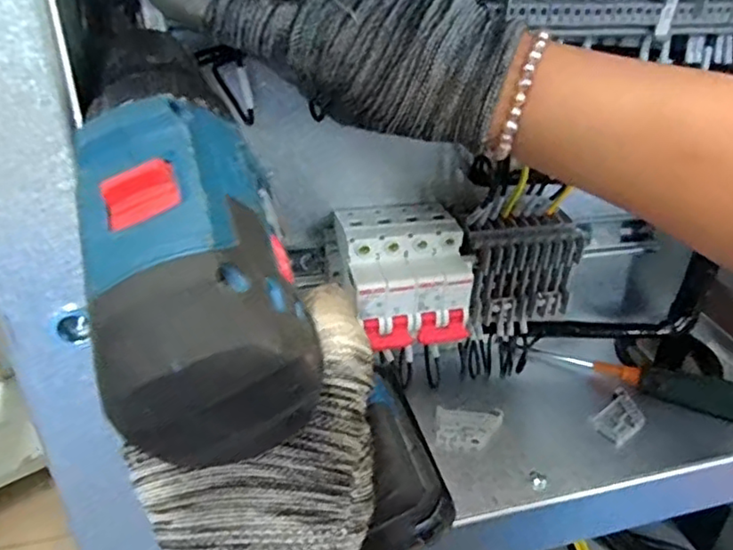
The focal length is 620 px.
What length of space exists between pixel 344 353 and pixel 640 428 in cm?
31.4

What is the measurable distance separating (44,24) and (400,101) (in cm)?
13.7

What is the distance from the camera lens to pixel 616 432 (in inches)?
16.26

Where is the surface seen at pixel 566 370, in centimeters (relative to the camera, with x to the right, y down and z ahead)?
(15.5, 7.4, 47.5)

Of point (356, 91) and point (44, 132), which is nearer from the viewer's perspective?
point (44, 132)

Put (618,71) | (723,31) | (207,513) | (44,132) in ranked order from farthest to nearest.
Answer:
(723,31) → (618,71) → (44,132) → (207,513)

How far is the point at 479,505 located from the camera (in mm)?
371

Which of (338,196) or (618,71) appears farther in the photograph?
(338,196)

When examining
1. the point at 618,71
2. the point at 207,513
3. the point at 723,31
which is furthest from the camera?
the point at 723,31

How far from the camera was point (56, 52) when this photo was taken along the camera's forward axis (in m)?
0.19

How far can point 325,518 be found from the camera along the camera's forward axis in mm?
170

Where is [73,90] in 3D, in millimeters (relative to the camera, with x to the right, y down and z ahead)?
(-88, -56, 195)

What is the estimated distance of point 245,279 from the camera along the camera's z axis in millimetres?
132

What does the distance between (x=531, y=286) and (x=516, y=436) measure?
10.2cm

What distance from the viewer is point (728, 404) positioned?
1.406 feet

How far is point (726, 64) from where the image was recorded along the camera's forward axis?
0.37 m

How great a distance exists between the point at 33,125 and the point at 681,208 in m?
0.24

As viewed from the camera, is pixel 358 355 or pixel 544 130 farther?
pixel 544 130

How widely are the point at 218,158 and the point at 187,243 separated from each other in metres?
0.04

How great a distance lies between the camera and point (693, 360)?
1.646 feet

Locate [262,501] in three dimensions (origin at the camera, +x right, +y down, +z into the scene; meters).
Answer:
(-0.027, 0.060, 0.167)

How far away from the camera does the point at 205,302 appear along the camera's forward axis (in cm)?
12.7
